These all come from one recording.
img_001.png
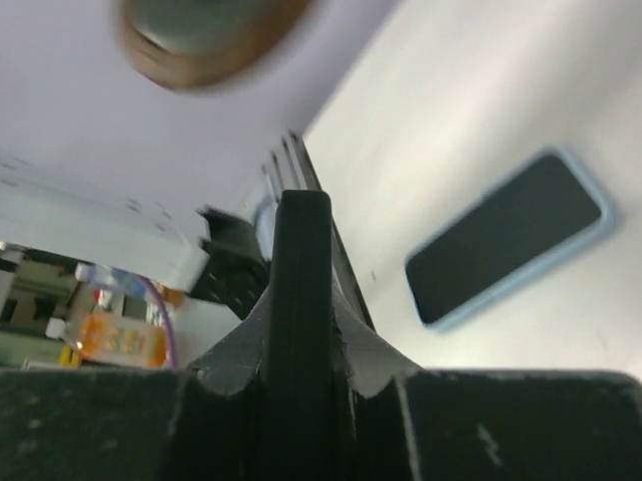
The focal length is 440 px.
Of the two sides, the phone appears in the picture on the right.
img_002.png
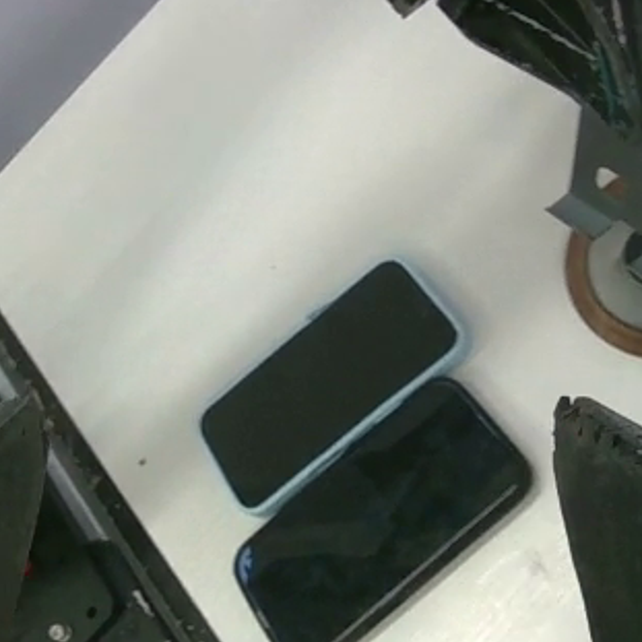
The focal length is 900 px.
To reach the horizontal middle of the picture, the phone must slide left.
